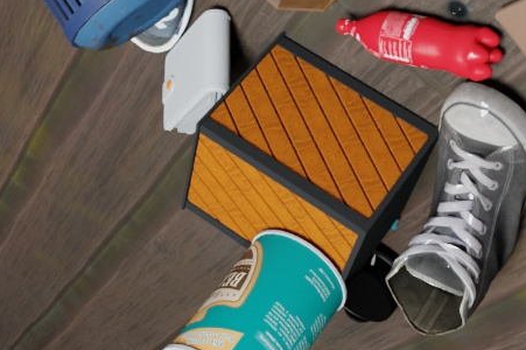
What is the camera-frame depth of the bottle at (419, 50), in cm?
87.6
